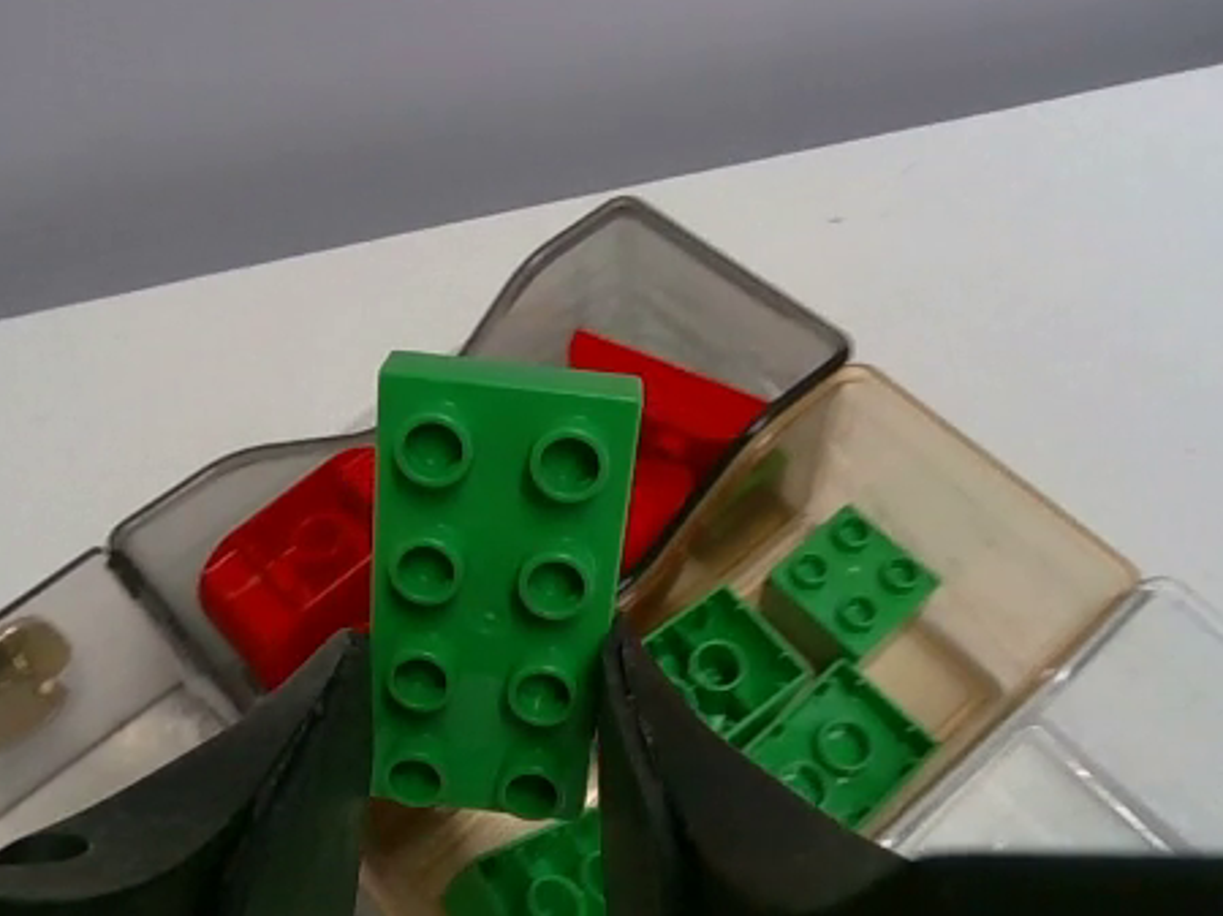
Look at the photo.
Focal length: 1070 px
Discarding the one that sits lower in the picture, which of the green lego seen at <506, 463> or the green brick seen at <843, 743> is kept?
[A] the green lego
[B] the green brick
=> A
If the two were slid sideways, each keeping its distance from the camera, until they overlapped in the picture, which of the green lego seen at <506, 463> or the green brick seen at <843, 743> would be partly hidden?
[A] the green brick
[B] the green lego
=> A
If motion from the green lego seen at <506, 463>'s position to the green brick seen at <843, 743>'s position continued one more equal step, would it end up to the right or left of the green brick seen at <843, 743>?
[A] right
[B] left
=> A
If a grayscale depth render shows close things white and distant things black, which would be blacker, the green lego seen at <506, 463> or the green brick seen at <843, 743>?
[A] the green lego
[B] the green brick
=> B
With image rows numbered from the top starting at zero, is the row number of the green lego seen at <506, 463> larger than that of the green brick seen at <843, 743>?
[A] no
[B] yes
=> A
Does the green brick seen at <843, 743> fall inside the right half of the frame?
[A] yes
[B] no
=> A
